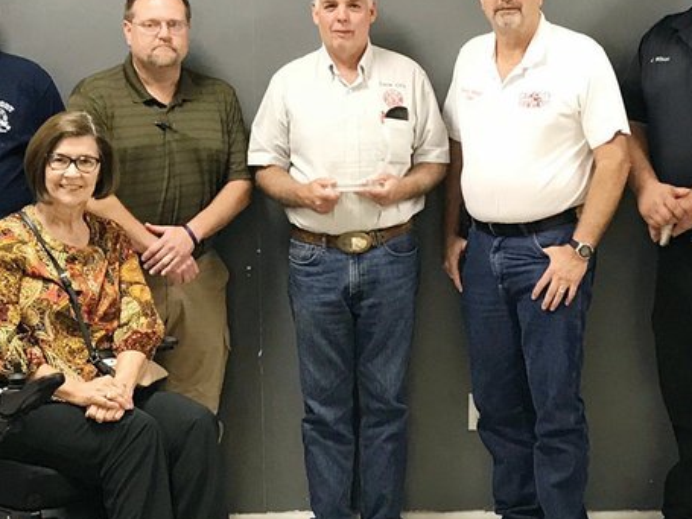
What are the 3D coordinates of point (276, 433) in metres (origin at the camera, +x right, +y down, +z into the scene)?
(-0.22, 0.55, 4.00)

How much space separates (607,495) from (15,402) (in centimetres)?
203

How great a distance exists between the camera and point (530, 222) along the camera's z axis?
11.4 ft

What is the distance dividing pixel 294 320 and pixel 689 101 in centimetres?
135

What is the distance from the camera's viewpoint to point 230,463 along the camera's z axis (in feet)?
13.2

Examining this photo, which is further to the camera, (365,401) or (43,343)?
(365,401)

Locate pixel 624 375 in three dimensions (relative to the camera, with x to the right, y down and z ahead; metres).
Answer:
(0.88, 0.36, 3.93)

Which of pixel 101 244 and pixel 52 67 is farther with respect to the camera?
pixel 52 67

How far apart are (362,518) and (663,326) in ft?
3.61

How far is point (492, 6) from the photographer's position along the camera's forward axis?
11.4 feet

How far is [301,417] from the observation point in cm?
398

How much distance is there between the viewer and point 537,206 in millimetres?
3448

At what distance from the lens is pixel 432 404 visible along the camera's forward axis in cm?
398

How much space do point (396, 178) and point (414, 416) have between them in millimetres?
827

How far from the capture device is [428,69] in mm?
3888

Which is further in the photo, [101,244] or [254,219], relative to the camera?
[254,219]

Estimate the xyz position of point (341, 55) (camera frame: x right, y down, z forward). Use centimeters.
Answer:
(-1, -58, 363)

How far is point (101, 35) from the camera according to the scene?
3871mm

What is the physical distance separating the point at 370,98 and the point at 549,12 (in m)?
0.65

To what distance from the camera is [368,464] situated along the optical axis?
3814mm

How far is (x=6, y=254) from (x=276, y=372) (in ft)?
4.08
